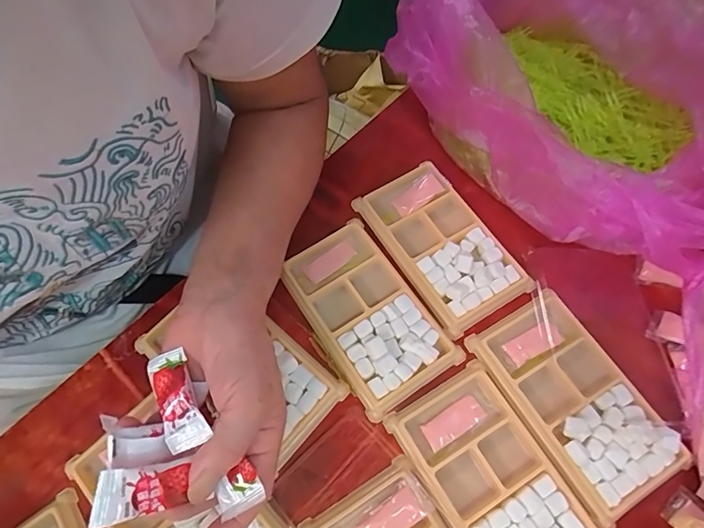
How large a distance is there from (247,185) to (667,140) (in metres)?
0.32

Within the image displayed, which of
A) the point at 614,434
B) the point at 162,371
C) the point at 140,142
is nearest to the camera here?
the point at 140,142

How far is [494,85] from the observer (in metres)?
0.34

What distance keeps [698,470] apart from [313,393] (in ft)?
0.81

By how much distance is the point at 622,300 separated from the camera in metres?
0.34

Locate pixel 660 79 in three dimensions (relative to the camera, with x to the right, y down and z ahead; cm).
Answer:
(24.3, -14.5, 35.8)

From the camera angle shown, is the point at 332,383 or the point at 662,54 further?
the point at 662,54

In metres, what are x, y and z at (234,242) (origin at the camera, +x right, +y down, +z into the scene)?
(-0.075, -0.014, 0.291)

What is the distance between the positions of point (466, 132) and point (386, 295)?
142mm

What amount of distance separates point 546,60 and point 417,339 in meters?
0.27

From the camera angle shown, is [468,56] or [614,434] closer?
[614,434]

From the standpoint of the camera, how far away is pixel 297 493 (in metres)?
0.29

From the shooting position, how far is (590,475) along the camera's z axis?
0.931ft

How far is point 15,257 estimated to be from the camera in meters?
0.23

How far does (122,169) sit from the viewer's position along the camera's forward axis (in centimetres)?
22.7

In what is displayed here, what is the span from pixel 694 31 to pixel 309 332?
14.26 inches

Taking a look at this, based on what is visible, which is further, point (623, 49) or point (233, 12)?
point (623, 49)

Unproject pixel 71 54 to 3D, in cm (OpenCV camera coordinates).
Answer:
(-11.3, -8.4, 18.3)

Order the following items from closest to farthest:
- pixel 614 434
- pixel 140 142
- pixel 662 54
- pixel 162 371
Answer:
pixel 140 142 < pixel 162 371 < pixel 614 434 < pixel 662 54

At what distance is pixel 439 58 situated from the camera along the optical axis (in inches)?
14.67

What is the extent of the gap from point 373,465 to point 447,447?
4.9cm

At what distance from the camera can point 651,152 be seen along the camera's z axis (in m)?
0.36

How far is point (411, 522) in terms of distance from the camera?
272mm
